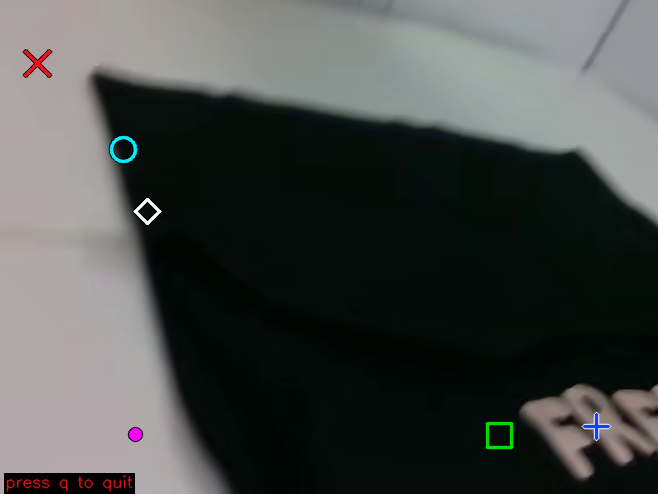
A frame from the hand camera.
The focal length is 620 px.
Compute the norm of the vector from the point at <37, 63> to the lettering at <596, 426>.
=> It's about 0.440 m.
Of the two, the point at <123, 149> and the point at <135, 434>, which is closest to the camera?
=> Closer: the point at <135, 434>
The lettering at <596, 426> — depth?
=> Maybe 0.352 m.
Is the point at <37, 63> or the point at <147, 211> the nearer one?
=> The point at <147, 211>, I think.
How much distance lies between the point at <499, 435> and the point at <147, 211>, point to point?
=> ~0.225 m
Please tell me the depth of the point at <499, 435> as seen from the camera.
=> 0.318 m, roughly.
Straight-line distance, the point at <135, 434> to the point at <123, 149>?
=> That's roughly 0.214 m.
